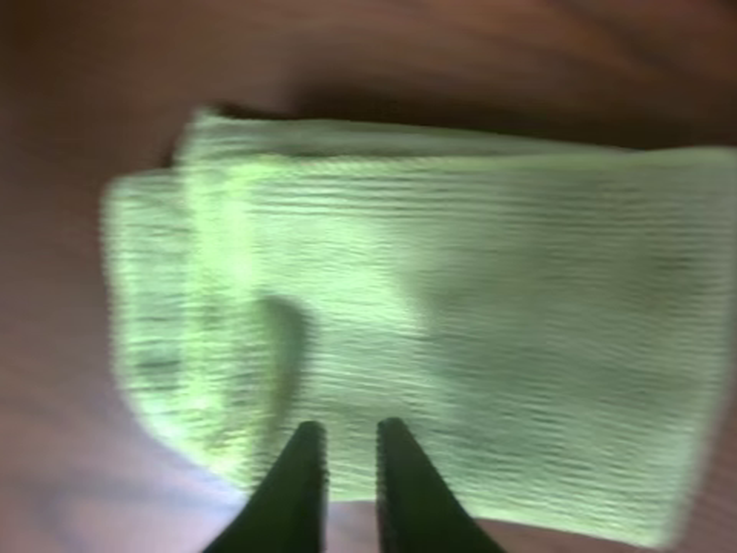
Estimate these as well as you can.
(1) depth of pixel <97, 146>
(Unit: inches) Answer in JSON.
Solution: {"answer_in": 6.6}
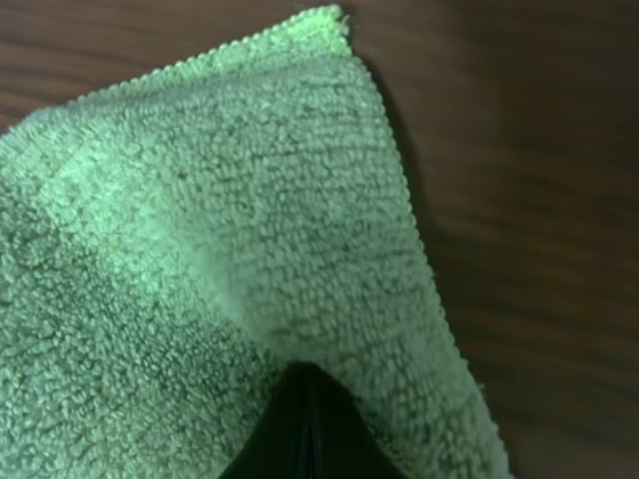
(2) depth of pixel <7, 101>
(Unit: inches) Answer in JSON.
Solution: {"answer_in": 3.9}
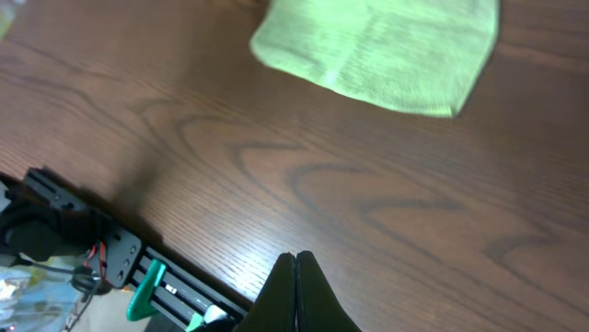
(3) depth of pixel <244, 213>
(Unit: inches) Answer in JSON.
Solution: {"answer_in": 15.6}
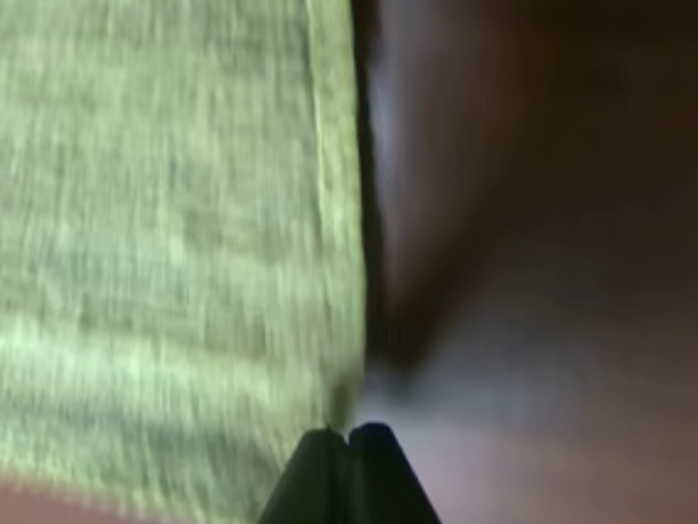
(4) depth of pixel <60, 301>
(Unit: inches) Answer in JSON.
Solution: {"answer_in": 3.9}
